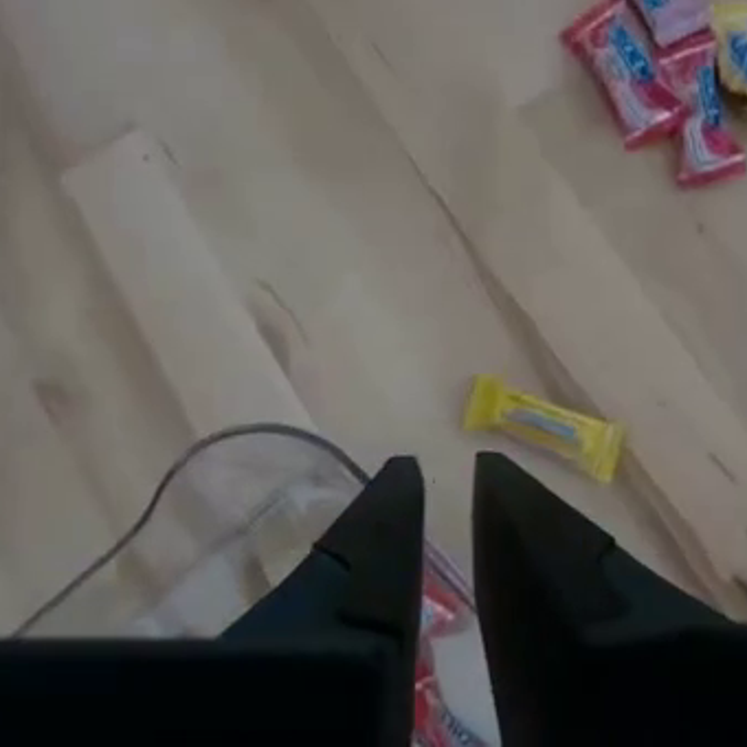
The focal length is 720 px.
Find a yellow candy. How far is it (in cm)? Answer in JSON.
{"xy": [574, 436], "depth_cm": 26.9}
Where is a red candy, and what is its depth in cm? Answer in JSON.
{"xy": [710, 152], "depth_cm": 28.0}
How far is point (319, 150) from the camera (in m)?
0.30
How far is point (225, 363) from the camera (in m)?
0.29
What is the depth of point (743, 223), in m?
0.28
